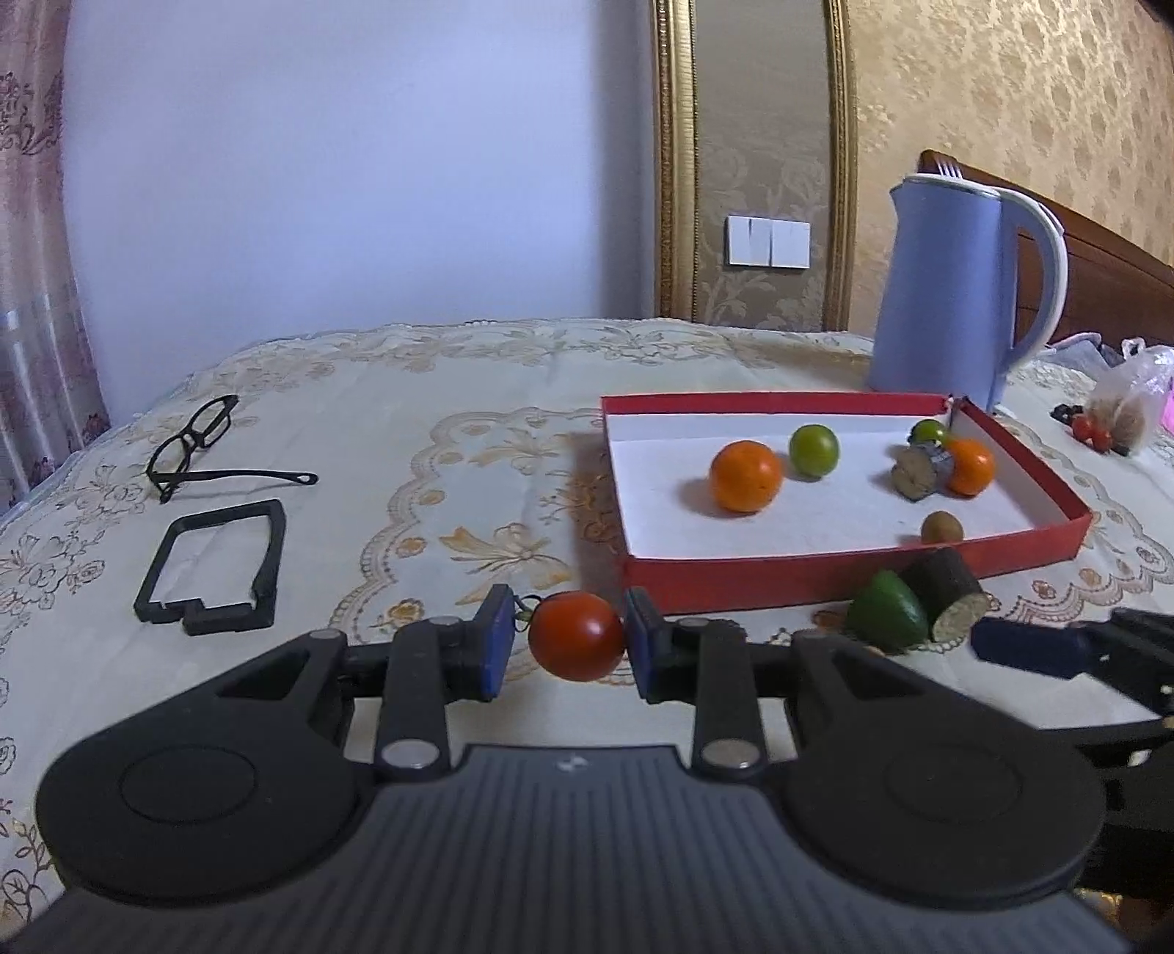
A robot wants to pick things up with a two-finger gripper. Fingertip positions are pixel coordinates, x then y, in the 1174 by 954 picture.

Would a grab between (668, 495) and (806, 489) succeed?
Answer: Yes

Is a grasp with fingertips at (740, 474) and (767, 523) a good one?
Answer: Yes

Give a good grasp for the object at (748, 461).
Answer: [[677, 501], [806, 498]]

